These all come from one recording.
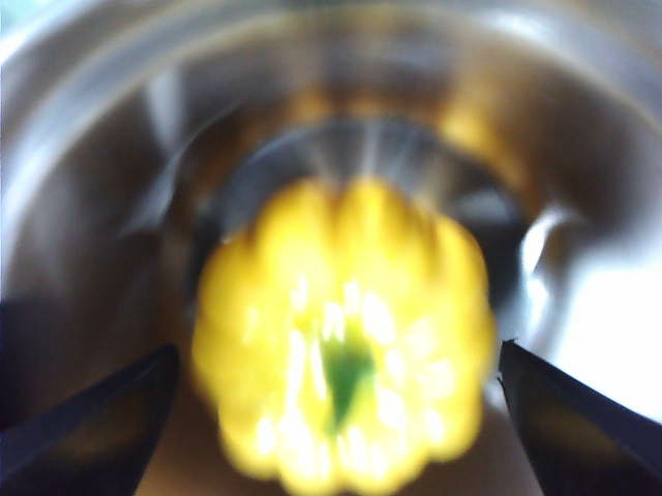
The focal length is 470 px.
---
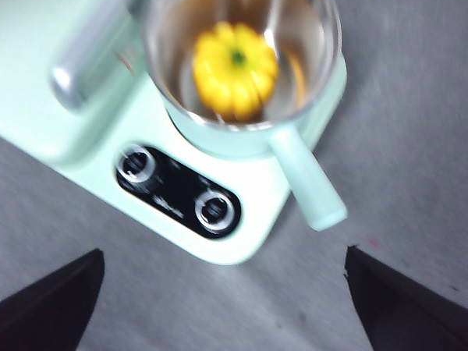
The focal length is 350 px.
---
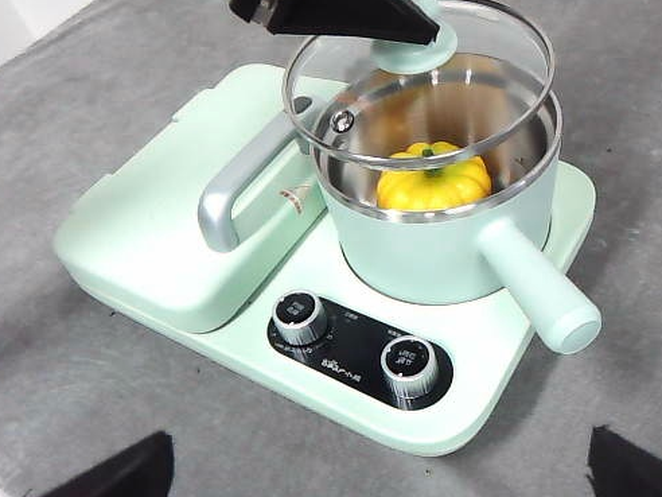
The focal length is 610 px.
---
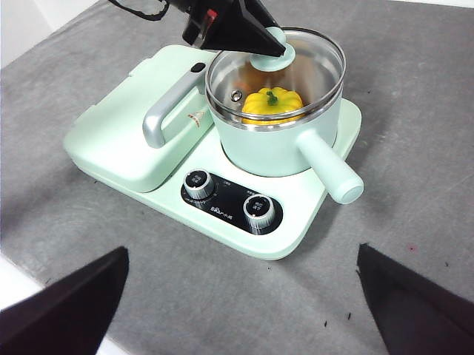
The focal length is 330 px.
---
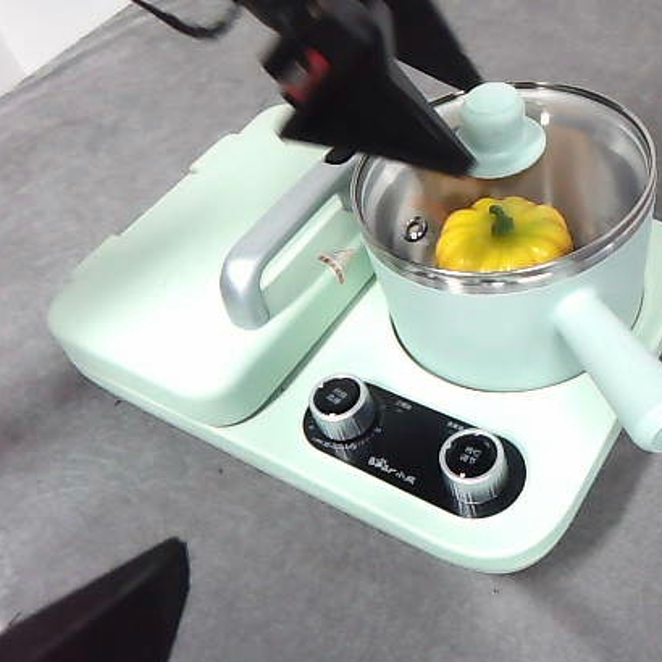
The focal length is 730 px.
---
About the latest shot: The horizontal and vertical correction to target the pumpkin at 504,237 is 1.4 inches right and 0.1 inches up.
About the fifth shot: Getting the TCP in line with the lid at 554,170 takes 2.6 inches right and 1.5 inches up.
